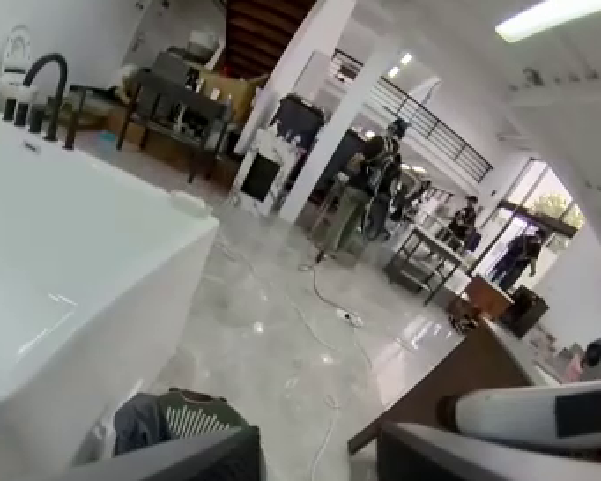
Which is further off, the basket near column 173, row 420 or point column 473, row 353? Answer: Point column 473, row 353
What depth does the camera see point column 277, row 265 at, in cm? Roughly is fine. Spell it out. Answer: Two hundred one centimetres
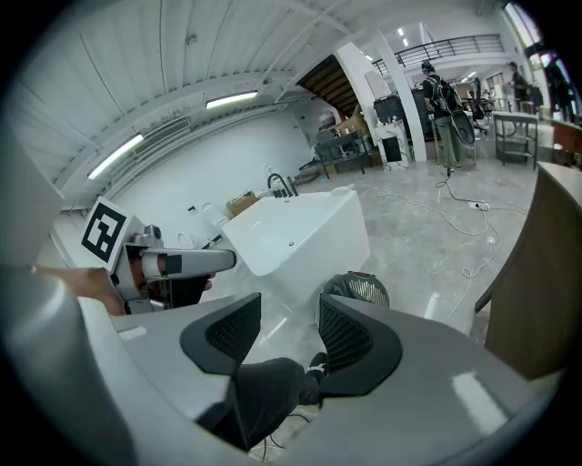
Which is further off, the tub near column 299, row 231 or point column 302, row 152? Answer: Point column 302, row 152
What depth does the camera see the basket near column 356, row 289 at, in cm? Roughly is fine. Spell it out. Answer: Sixty-seven centimetres
